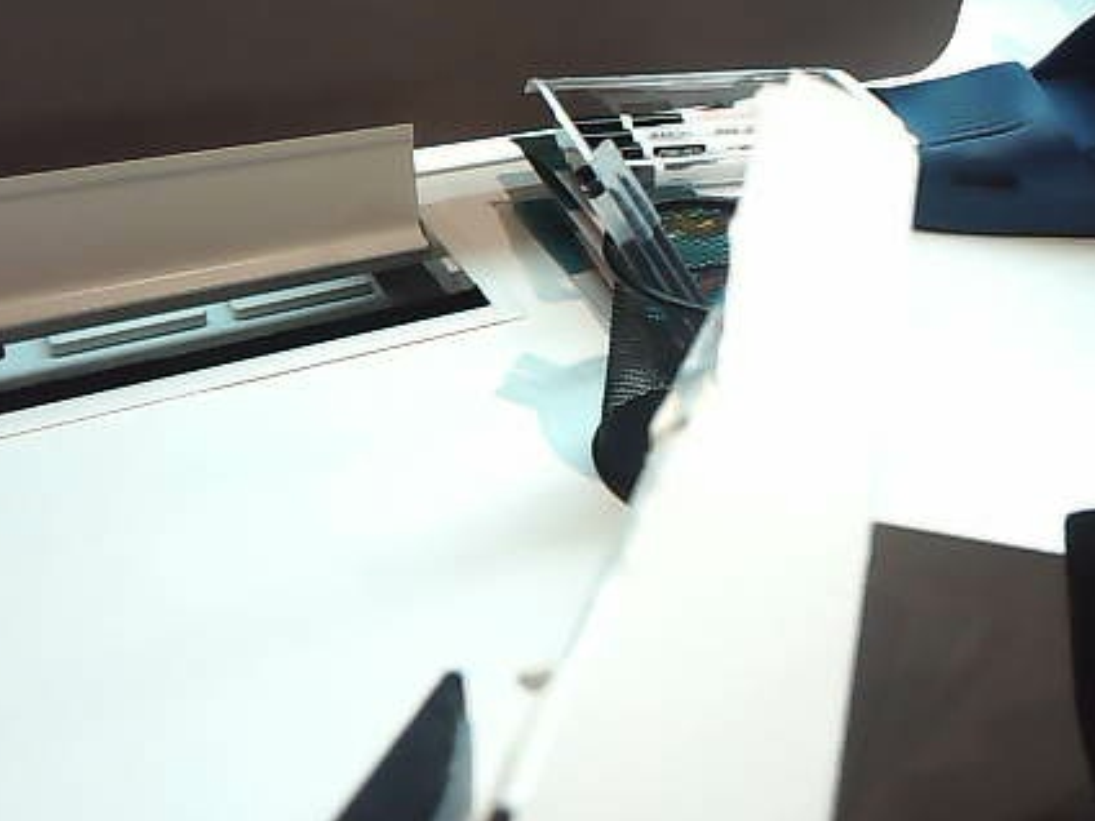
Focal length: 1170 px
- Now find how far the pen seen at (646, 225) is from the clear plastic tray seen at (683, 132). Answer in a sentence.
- It comes to 0.161 m.
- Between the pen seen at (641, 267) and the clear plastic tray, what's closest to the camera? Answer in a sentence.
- The pen is closest.
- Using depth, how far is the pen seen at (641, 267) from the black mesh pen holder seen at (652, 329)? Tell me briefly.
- About 0.025 m apart.
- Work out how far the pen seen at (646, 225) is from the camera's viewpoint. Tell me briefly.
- Somewhere near 0.439 m.
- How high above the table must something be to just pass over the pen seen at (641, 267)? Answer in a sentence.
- It reaches 0.117 m.
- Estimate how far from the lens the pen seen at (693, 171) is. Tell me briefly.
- Depth: 0.559 m.
